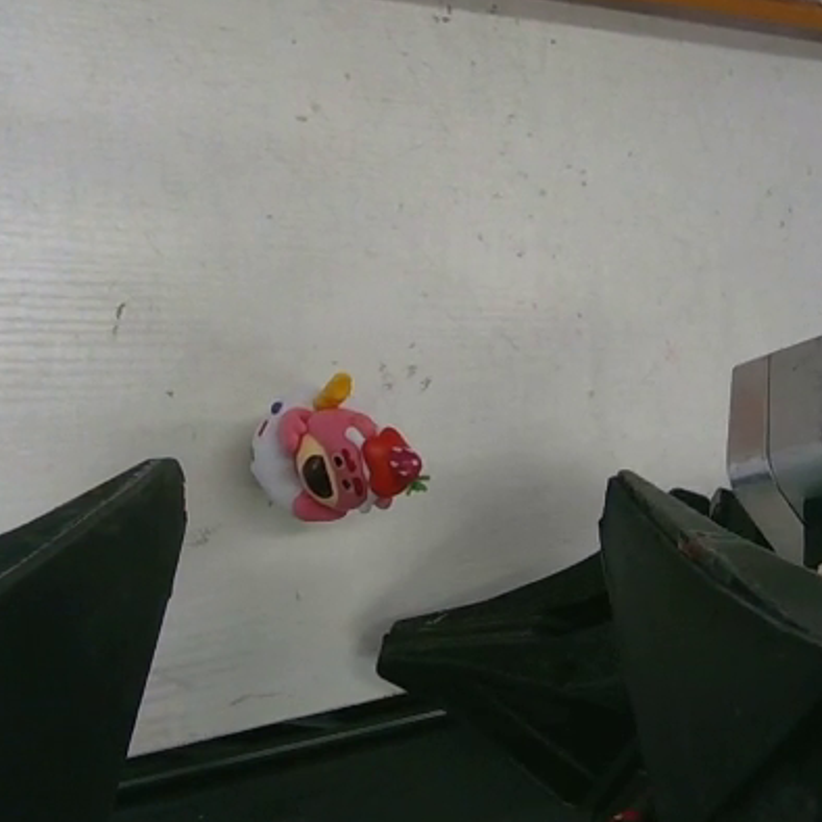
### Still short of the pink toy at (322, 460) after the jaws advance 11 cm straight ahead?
Nope

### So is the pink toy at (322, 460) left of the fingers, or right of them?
Left

